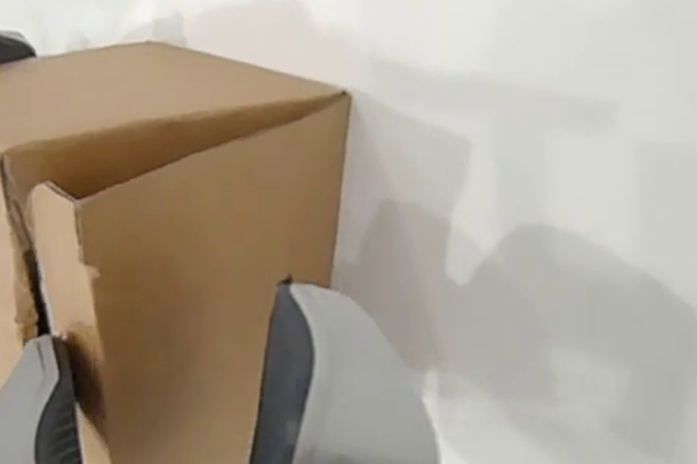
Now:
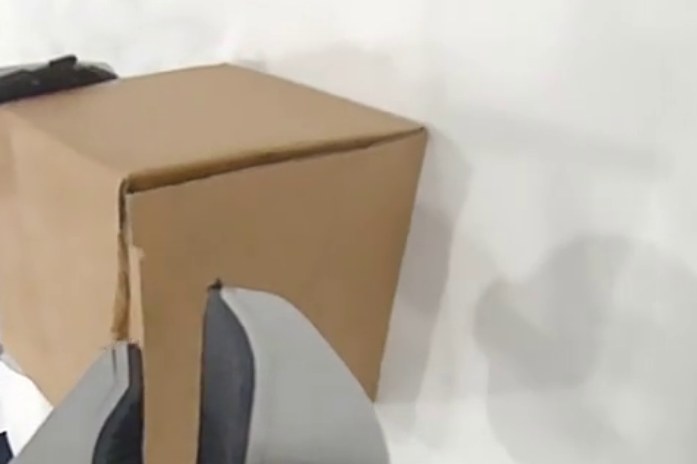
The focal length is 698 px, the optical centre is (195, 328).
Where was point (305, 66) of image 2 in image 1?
[221, 26]
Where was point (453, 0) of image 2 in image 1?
out of view
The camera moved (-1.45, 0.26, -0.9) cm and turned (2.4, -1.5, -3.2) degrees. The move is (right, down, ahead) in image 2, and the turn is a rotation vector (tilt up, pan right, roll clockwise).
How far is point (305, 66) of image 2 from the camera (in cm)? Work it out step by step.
Same point in image 1: (221, 26)
Lens distortion: small
Corrected for the turn = (221, 26) rotated by (-2.4, 1.5, 3.2) degrees = (254, 62)
Disparity in x = 254 − 305 = -51 px
Pixels from centre = 254 − 195 = 59 px
Depth = (focal length × move right − pixels from centre × move ahead) ÷ disparity = (698 × (-1.45) − 59 × (-0.9)) ÷ (-51) = (-1012.1 − (-53.1)) ÷ (-51) = -959 ÷ (-51) = 18.8 cm
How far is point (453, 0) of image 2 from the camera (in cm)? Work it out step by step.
Same point in image 1: out of view, so can't triangulate
Depth ≈ 14.0 cm
